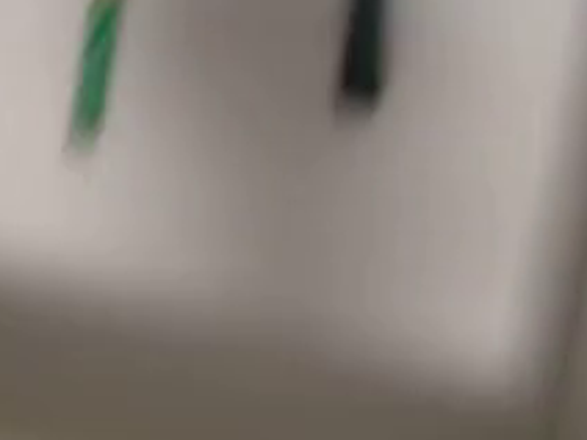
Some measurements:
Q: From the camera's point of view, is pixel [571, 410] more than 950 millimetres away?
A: nope
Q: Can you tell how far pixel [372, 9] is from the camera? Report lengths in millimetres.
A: about 421 millimetres
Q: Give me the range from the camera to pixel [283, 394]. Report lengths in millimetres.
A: about 406 millimetres
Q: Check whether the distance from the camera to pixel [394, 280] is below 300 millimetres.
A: nope
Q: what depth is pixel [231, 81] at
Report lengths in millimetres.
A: about 424 millimetres
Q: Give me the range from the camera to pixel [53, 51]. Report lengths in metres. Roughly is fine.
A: about 0.42 metres
